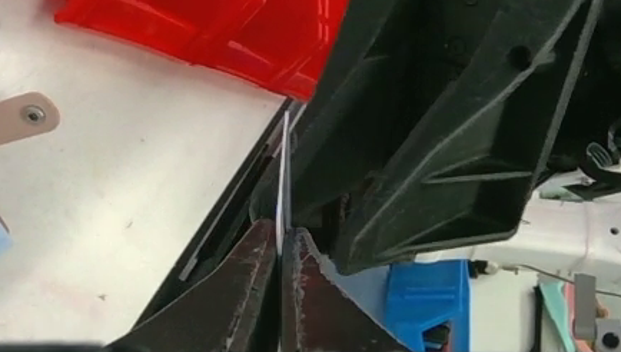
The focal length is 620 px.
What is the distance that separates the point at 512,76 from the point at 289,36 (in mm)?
359

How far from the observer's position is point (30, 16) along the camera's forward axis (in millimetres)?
332

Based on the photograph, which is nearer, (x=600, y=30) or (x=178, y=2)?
(x=600, y=30)

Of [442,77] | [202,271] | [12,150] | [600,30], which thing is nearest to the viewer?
[442,77]

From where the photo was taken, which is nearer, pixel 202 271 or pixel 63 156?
pixel 63 156

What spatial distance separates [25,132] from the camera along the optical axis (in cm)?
29.6

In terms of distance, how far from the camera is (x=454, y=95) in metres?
0.184

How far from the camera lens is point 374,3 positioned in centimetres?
20.5

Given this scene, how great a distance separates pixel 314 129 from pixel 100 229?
23.7cm

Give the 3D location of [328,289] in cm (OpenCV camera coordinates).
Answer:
(0.3, 1.8, 10.0)

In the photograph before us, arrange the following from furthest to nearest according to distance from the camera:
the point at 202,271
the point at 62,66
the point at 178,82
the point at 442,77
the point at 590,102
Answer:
the point at 202,271
the point at 178,82
the point at 62,66
the point at 590,102
the point at 442,77

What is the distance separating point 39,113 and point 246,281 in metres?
0.223

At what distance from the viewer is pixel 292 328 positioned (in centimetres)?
8.4

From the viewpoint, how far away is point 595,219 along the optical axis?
1.646 feet

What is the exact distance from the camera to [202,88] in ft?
1.622

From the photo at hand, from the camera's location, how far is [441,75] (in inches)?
8.04

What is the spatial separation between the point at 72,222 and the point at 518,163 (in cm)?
26.1

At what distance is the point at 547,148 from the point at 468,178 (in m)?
0.032

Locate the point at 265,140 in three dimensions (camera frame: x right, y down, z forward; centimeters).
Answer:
(-4.4, -3.4, 60.1)

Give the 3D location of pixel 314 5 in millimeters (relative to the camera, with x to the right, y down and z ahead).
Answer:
(3, -143, 515)

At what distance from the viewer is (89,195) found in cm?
37.3

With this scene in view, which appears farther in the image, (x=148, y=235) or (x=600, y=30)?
(x=148, y=235)
